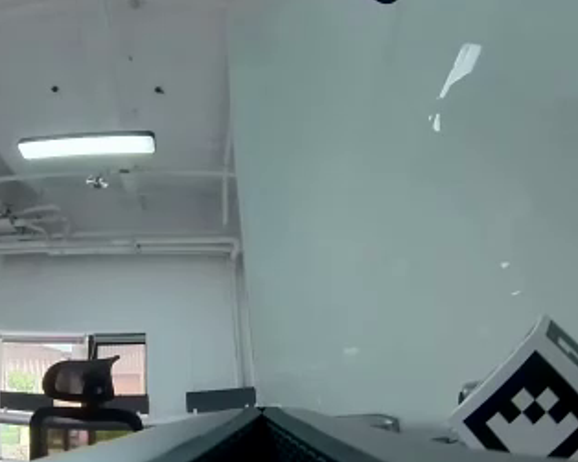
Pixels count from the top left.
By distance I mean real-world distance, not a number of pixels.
Estimate the distance that separates the spot at 69,299 and the spot at 175,194. Answer in a sentence.
Answer: It's about 7.0 feet.
please estimate depth for the spot at 175,194
Answer in a sentence.
Answer: I'd say 13.0 feet.
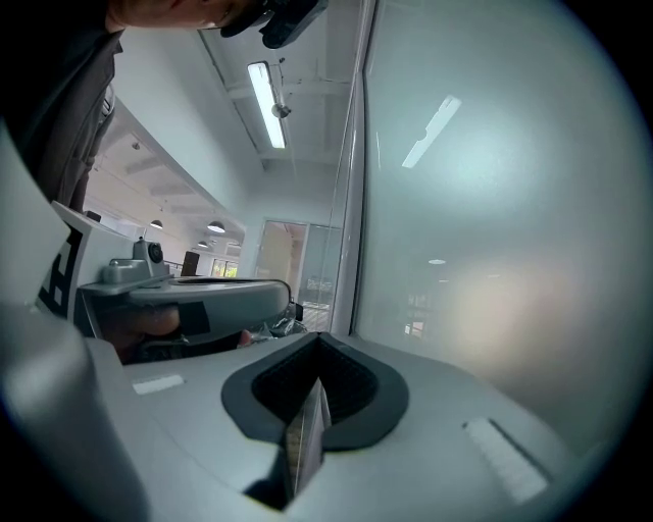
Estimate the distance that separates the spot at 356,214 and the spot at 317,197. Answer in a sentence.
Answer: It's about 10.8 feet.
please estimate depth for the spot at 301,155
Answer in a sentence.
Answer: I'd say 9.9 feet.
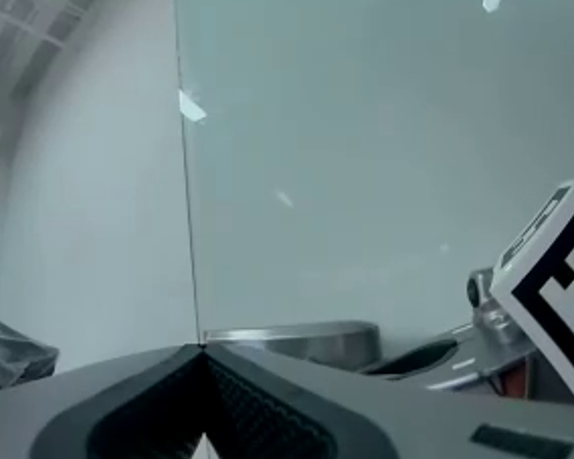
Estimate the distance that separates the spot at 98,87 and the spot at 23,154. Answer in a sentence.
Answer: It's about 4.8 feet.
please estimate depth for the spot at 11,336
Answer in a sentence.
Answer: I'd say 2.6 feet.
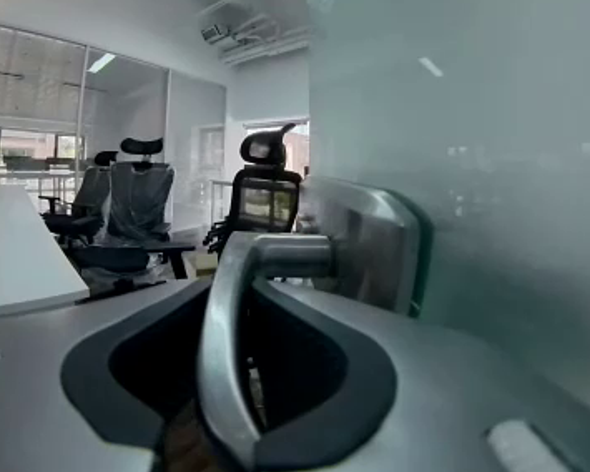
Estimate the distance that separates the spot at 200,29 and the spot at 113,268. Answer in a sentence.
Answer: It's about 12.8 feet.
please estimate depth for the spot at 266,107
Answer in a sentence.
Answer: I'd say 12.6 feet.
